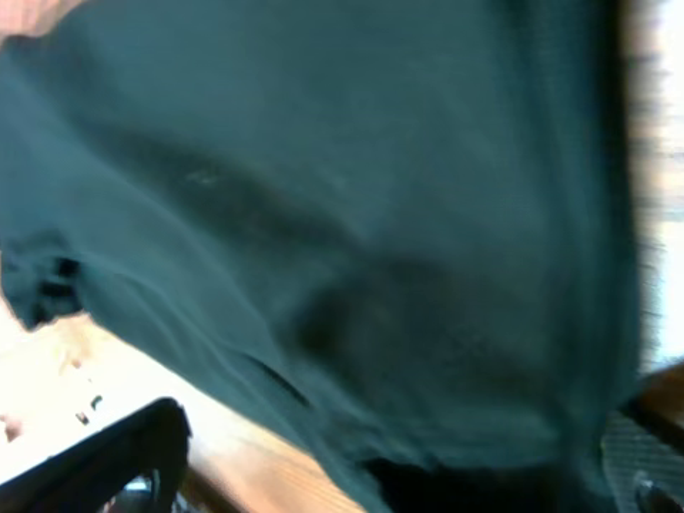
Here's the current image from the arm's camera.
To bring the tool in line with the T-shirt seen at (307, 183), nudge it left.
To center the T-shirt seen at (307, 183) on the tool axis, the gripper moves 2 cm left and 4 cm up.
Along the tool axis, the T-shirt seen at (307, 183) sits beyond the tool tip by 4 cm.
